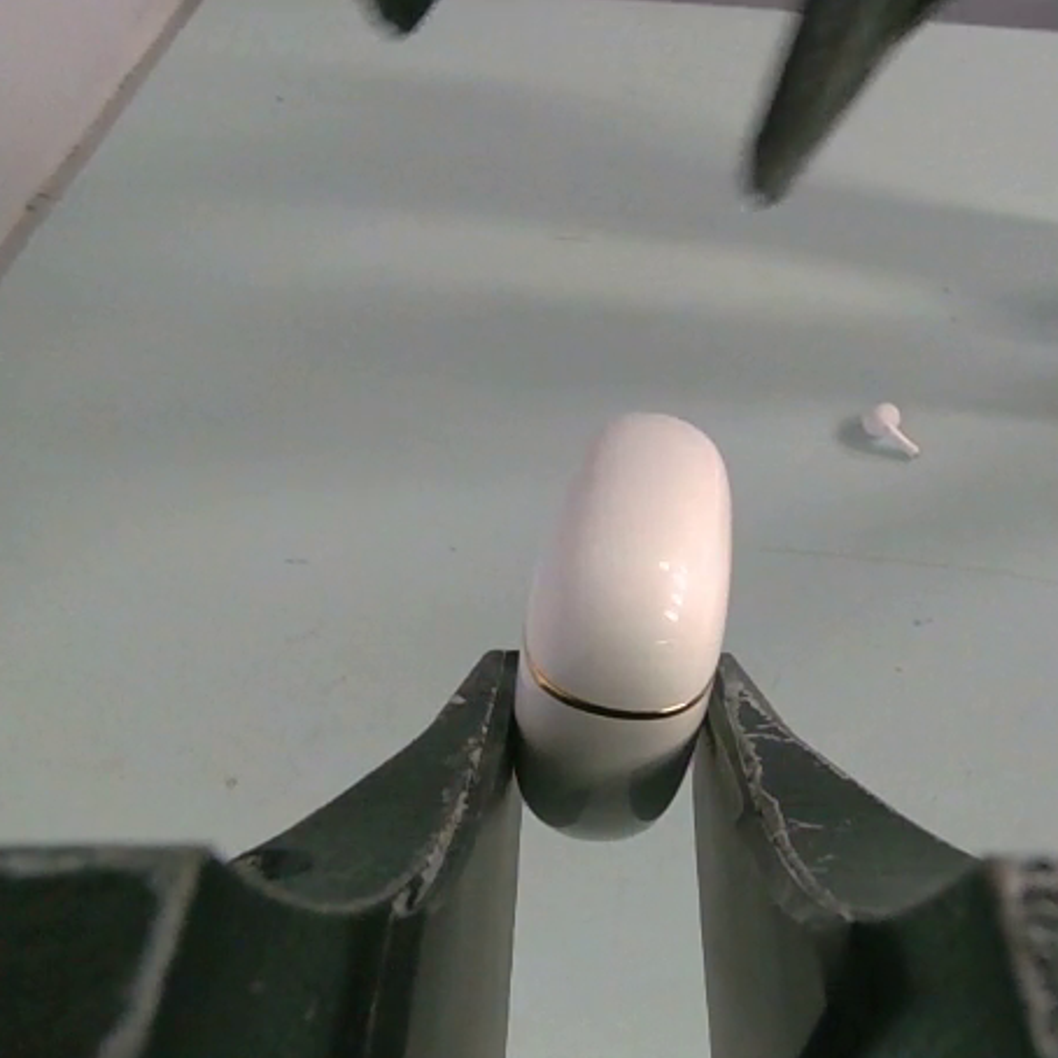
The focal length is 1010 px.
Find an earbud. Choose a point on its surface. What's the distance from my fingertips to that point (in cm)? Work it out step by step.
Where the fingertips would meet: at (618, 677), depth: about 14.9 cm
Earbud: at (632, 576), depth: about 10.9 cm
Ahead = object depth - fingertip depth = 10.9 - 14.9 = -4.0 cm
Right of the fingertips: about 0.2 cm
Down from the fingertips: about -1.6 cm
Total distance = sqrt(ahead^2 + right^2 + down^2) = sqrt((-4.0)^2 + 0.2^2 + (-1.6)^2) = 4.3 cm
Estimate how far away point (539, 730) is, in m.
0.113
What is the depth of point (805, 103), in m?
0.117
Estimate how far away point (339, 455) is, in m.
0.490
